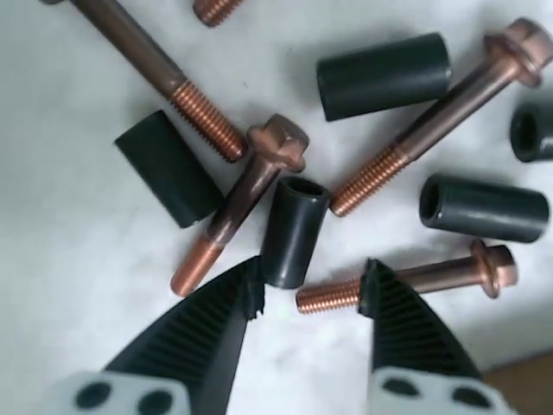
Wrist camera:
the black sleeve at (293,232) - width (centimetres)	1.7
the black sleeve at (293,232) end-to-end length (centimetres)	3.8
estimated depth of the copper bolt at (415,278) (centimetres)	13.6
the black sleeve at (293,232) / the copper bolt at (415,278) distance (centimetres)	4.6
